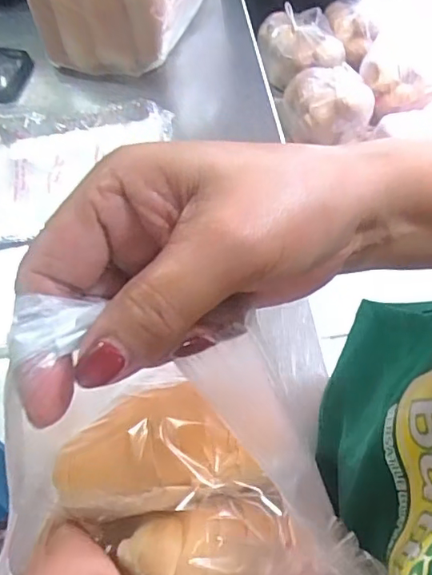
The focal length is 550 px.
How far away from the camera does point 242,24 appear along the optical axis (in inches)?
25.82

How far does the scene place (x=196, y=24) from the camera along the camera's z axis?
2.277 feet

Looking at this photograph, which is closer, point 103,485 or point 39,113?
point 103,485

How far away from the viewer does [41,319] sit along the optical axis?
164 millimetres

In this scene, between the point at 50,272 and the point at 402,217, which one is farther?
the point at 402,217

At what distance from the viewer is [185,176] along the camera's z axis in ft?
0.537

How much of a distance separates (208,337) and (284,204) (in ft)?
0.157

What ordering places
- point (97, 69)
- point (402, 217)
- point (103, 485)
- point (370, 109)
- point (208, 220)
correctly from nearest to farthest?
point (208, 220) → point (402, 217) → point (103, 485) → point (97, 69) → point (370, 109)

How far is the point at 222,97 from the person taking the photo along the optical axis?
25.52 inches

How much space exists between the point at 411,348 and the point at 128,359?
20.2 centimetres

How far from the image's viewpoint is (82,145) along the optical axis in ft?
1.974

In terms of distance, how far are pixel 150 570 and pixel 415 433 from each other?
143 millimetres

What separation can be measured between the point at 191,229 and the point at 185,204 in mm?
11

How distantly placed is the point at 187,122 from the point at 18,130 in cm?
19.3

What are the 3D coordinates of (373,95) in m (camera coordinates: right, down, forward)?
(0.390, -0.477, 1.310)

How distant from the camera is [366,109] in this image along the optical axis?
1.303 meters

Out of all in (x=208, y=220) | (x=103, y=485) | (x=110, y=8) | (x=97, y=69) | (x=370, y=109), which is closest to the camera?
(x=208, y=220)

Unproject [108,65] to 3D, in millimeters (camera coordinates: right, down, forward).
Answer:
(-123, -258, 633)

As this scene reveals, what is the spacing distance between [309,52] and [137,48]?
35.42 inches

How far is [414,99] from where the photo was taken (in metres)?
1.356

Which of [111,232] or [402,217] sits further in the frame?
[402,217]

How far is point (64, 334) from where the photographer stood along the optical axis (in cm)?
16.5

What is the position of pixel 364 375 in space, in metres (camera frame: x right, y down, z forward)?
(0.092, 0.054, 0.334)
